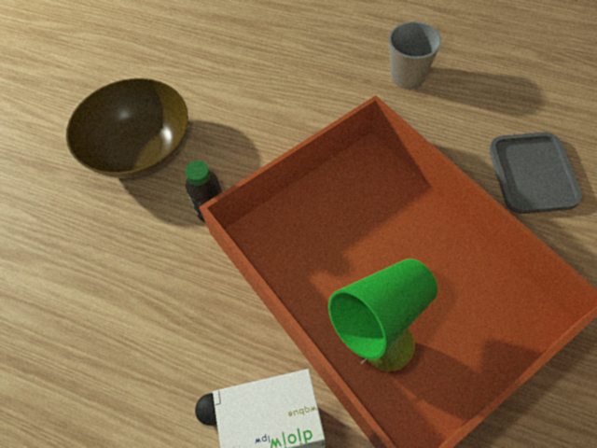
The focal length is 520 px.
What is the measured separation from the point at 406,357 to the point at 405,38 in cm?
51.3

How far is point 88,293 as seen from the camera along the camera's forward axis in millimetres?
706

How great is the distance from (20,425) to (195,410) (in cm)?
21.7

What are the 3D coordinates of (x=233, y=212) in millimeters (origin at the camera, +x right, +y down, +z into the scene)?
(-90, -16, 725)

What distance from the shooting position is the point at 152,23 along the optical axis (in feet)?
3.151

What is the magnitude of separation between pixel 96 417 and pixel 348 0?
0.800 m

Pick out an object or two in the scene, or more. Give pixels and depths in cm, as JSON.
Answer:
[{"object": "cup", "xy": [387, 301], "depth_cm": 53.4}, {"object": "tray", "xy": [534, 173], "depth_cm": 76.3}, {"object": "bottle", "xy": [201, 185], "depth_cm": 67.8}]

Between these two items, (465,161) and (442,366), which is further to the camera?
(465,161)

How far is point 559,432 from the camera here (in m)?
0.596

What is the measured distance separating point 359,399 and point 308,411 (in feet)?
0.590

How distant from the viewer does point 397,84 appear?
2.808 ft

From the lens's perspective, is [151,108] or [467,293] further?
[151,108]

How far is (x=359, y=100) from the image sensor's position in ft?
2.786

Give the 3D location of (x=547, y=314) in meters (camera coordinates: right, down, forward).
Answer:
(0.313, 0.113, 0.661)

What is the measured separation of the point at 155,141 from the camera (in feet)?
2.697

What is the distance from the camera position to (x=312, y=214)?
74.6 centimetres

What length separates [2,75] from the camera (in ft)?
2.999

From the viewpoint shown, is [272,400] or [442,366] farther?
[442,366]
